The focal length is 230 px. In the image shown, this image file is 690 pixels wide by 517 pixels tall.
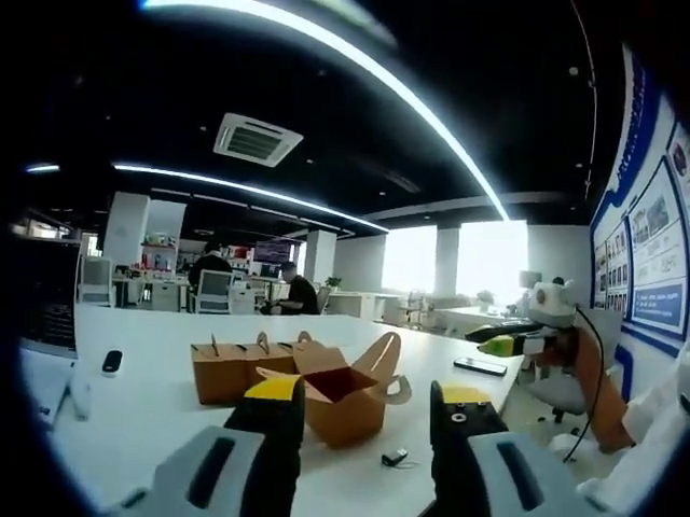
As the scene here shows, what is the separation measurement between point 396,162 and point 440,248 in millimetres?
2411

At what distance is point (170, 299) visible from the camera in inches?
84.14

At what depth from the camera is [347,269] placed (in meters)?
5.820

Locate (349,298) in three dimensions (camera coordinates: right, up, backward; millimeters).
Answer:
(-239, -444, -4565)

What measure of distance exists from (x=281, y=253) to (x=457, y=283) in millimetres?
3395

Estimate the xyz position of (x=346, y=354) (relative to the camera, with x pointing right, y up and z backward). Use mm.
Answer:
(-47, -243, -679)

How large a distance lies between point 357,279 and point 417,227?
6.298ft

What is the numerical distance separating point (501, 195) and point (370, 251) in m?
3.292

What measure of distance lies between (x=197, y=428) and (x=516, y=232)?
485.6 centimetres

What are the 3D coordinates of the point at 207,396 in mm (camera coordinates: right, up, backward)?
(-258, -201, -276)

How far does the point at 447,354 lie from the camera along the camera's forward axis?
0.732m

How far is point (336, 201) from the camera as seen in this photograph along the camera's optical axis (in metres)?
4.568

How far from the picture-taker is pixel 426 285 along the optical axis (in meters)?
4.805

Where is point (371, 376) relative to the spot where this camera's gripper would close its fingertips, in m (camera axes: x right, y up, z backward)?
(0.018, -0.109, -0.217)

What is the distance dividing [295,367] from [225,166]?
371.6cm

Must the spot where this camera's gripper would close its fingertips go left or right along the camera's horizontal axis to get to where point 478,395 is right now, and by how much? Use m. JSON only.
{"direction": "right", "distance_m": 0.052}

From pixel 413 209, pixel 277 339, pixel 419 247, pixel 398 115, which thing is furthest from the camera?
pixel 419 247

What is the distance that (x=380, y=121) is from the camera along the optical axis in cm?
207.2

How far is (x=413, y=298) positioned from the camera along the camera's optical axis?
4732 mm

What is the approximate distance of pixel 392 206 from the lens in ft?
15.382

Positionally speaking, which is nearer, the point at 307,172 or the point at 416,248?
the point at 307,172

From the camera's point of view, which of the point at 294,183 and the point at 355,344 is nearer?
the point at 355,344

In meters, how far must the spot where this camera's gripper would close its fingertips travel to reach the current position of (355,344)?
0.723

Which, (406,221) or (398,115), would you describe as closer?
(398,115)

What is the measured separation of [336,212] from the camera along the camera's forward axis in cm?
469.2

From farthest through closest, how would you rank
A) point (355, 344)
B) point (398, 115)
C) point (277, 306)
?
point (277, 306), point (398, 115), point (355, 344)

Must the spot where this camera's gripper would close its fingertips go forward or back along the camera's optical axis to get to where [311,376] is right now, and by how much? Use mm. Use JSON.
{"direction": "forward", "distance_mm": 198}
